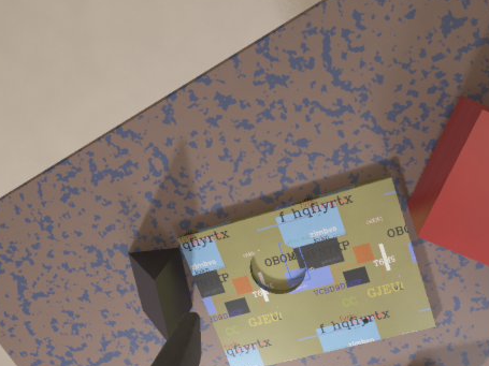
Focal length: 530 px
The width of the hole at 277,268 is 1.7in.
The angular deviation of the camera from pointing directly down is 20°.
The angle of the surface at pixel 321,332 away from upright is 90°.
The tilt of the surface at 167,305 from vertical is 1°.
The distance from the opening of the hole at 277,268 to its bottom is 0.3in.
